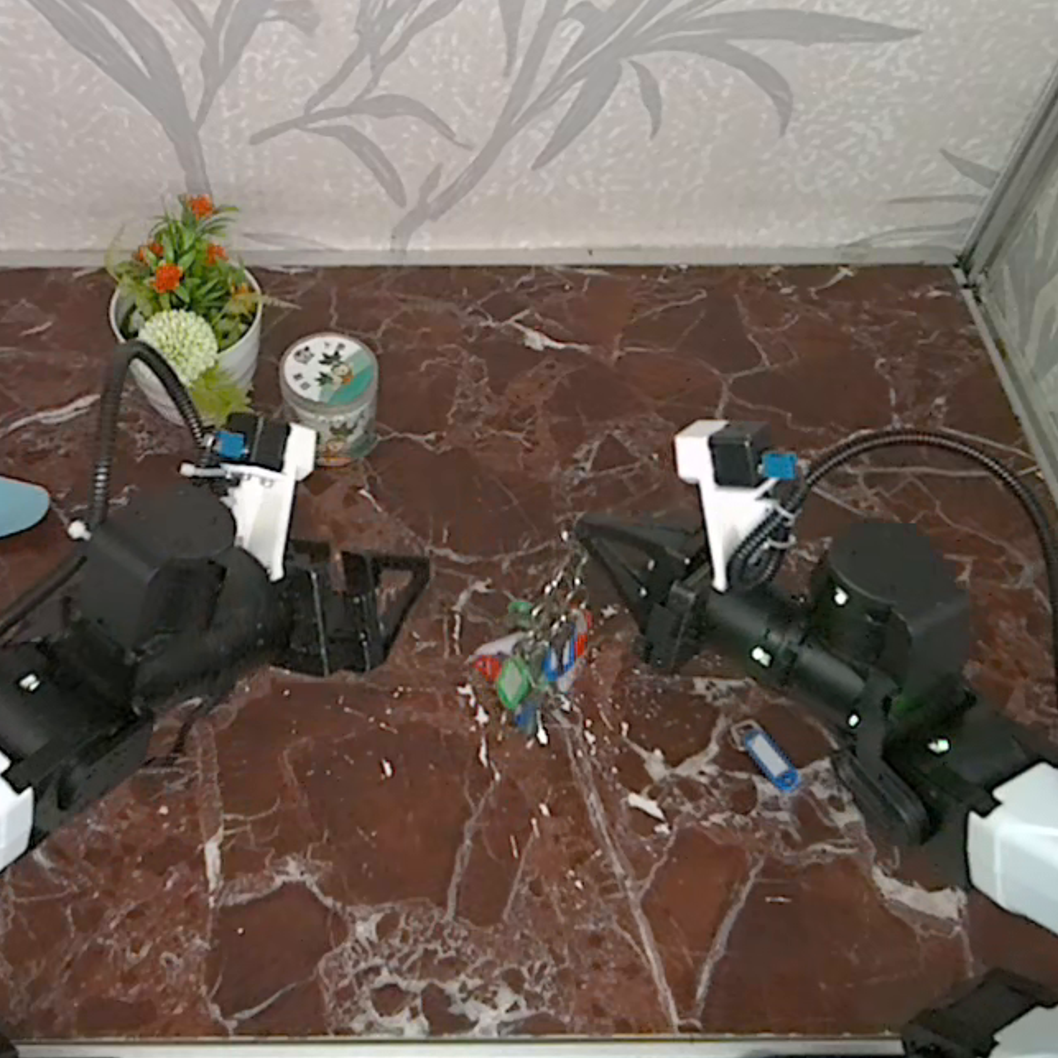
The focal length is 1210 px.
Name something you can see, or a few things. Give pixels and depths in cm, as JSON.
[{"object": "blue tagged key", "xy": [757, 746], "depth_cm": 91.1}]
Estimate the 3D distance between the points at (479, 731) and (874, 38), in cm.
71.1
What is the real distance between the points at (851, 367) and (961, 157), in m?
0.24
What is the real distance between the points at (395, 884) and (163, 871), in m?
0.16
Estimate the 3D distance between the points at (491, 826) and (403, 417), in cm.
37.9
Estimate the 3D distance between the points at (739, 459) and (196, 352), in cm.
45.9
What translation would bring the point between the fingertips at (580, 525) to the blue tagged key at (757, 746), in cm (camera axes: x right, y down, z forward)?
15.8, 18.3, 13.2
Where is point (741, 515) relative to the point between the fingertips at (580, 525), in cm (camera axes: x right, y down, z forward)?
7.4, -1.8, -9.4
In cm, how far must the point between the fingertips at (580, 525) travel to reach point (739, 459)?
14.1
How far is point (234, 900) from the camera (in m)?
0.84
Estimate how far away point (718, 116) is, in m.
1.17
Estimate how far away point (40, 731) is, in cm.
55.6
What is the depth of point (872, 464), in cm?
108.2
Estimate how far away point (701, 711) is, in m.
0.93
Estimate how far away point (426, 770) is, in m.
0.90
